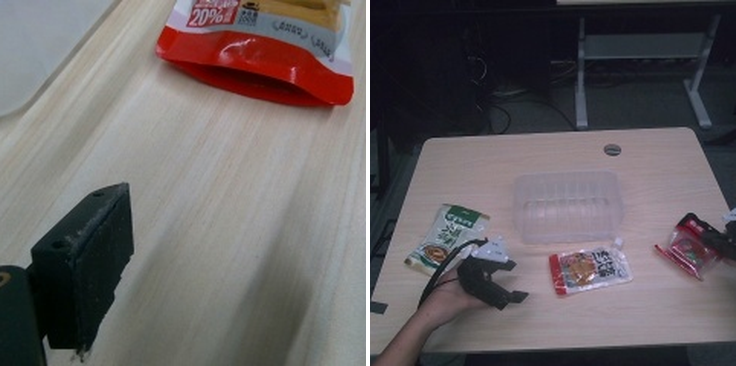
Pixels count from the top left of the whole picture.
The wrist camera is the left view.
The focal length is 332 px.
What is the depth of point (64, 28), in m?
0.133
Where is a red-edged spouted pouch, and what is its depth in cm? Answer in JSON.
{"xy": [266, 69], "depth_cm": 14.2}
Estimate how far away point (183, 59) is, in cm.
14.6
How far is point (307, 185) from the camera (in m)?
0.141
